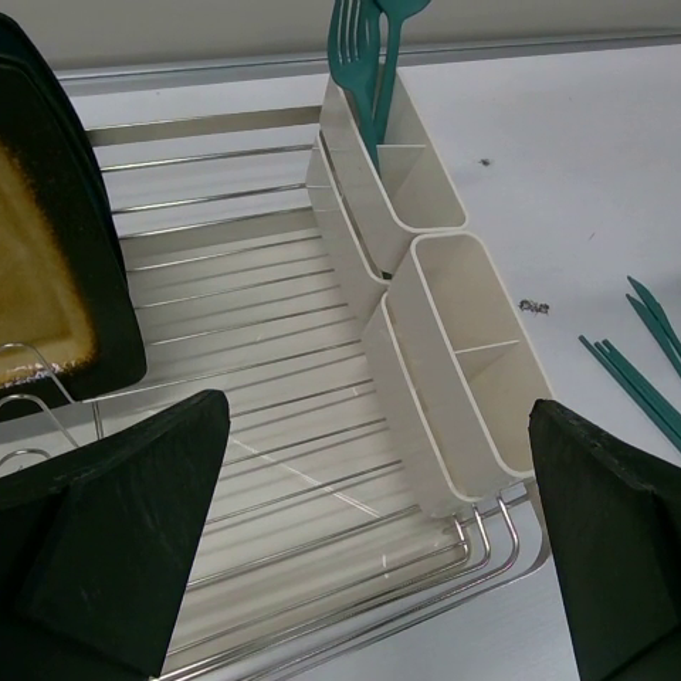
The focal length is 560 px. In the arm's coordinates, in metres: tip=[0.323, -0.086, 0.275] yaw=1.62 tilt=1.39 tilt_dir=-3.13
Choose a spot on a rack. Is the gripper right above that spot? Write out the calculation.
Rack: pixel (321, 561)
Where the gripper would land: (313, 548)
Gap right in the image ≈ 0.006 m
Gap up in the image ≈ -0.007 m
Image right, in the arm's axes = (cos(yaw), sin(yaw)) = (cos(1.62), sin(1.62)) = (-0.049, 0.999)
Image up, in the arm's axes = (-sin(yaw), cos(yaw)) = (-0.999, -0.049)
Move = gap right · image right + gap up · image up = 0.006 · (-0.049, 0.999) + (-0.007) · (-0.999, -0.049) = (0.007, 0.006) m
Target = tip + move = (0.323, -0.086) + (0.007, 0.006) = (0.330, -0.080) m
Length of the move = √(0.007² + 0.006²) = 0.009 m
Lined up (within 0.02 m)? 0.009 < 0.02, so yes
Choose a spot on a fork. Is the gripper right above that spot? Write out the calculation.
Fork: pixel (352, 48)
Where the gripper would land: (313, 548)
Gap right in the image ≈ -0.012 m (measured parallel to the ground, though from here the point appears right of the landing spot)
Gap up in the image ≈ 0.203 m
Image right, in the arm's axes = (cos(yaw), sin(yaw)) = (cos(1.62), sin(1.62)) = (-0.049, 0.999)
Image up, in the arm's axes = (-sin(yaw), cos(yaw)) = (-0.999, -0.049)
Move = gap right · image right + gap up · image up = -0.012 · (-0.049, 0.999) + 0.203 · (-0.999, -0.049) = (-0.202, -0.022) m
Target = tip + move = (0.323, -0.086) + (-0.202, -0.022) = (0.121, -0.108) m
Length of the move = √((-0.202)² + (-0.022)²) = 0.203 m
Lined up (within 0.02 m)? 0.203 ≥ 0.02, so no
